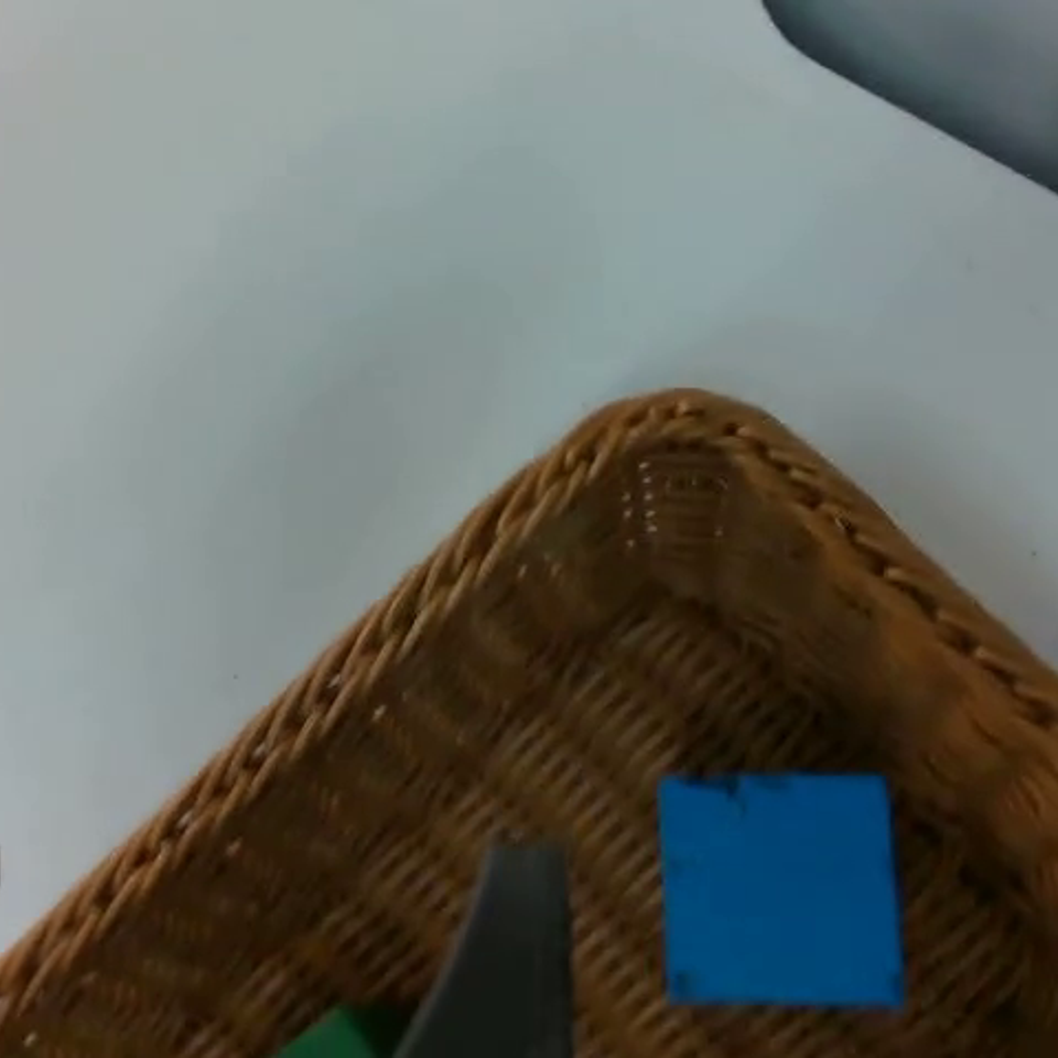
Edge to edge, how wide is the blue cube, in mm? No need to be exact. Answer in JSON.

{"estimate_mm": 49}

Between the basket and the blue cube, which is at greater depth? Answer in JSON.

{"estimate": "basket"}

